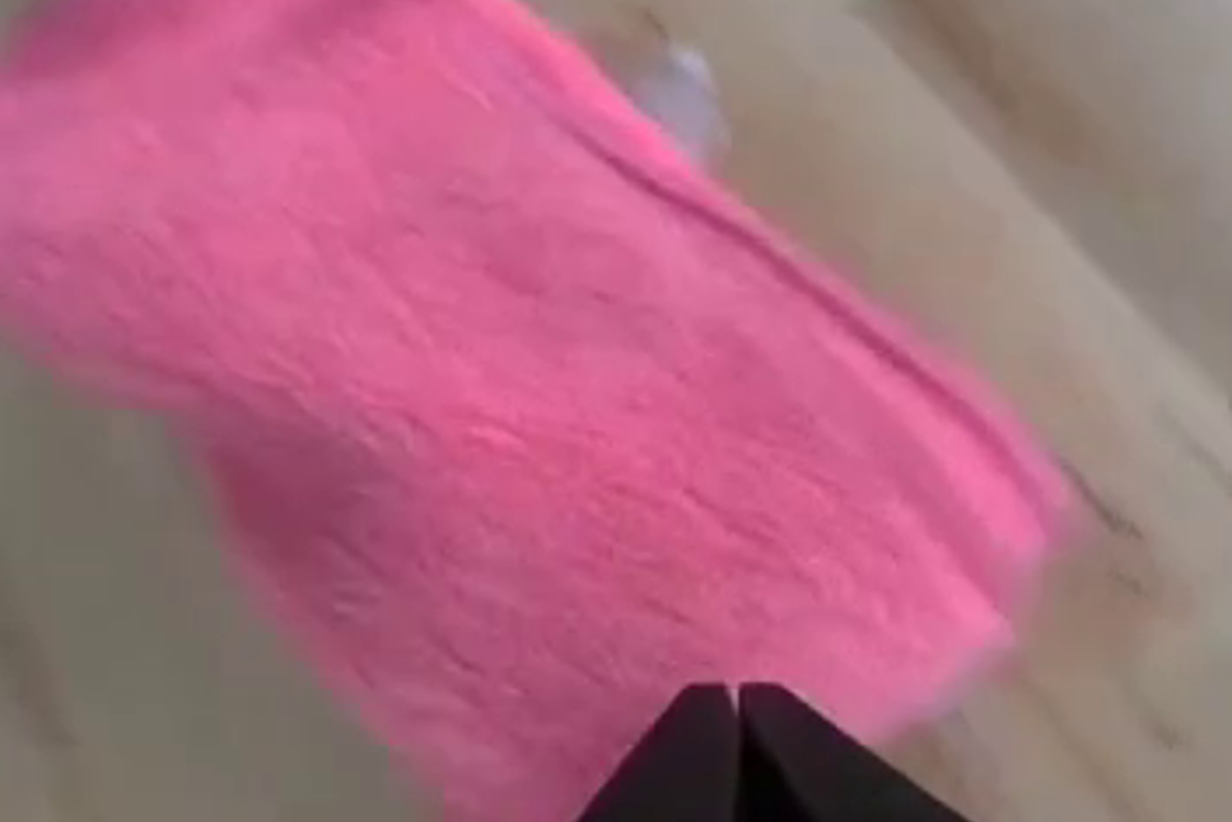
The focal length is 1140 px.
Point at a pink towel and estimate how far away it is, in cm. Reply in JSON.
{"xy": [607, 477], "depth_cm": 16.3}
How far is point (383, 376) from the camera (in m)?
0.172
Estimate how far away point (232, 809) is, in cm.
18.1
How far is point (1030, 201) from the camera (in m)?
0.158
